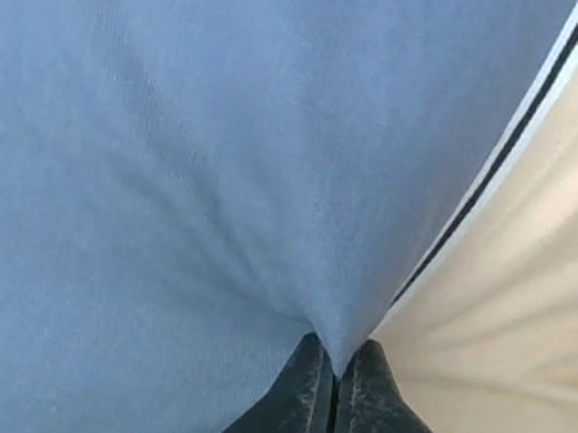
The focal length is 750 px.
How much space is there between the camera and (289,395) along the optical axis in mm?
109

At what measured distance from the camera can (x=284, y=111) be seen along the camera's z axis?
186 millimetres

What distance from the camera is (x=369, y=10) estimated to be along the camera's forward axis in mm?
185

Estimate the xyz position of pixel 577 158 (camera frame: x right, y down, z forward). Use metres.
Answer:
(0.067, -0.014, 0.171)

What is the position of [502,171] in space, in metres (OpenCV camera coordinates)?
(0.049, -0.011, 0.170)

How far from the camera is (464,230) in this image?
0.557 ft

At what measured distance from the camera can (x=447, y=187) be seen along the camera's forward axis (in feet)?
0.562

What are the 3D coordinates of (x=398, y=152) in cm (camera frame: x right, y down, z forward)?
(2.6, -1.5, 17.5)

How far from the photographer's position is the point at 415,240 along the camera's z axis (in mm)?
169

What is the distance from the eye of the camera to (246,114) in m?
0.192

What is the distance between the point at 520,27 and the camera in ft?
0.573

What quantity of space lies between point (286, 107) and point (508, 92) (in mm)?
53

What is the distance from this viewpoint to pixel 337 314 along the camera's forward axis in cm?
15.7
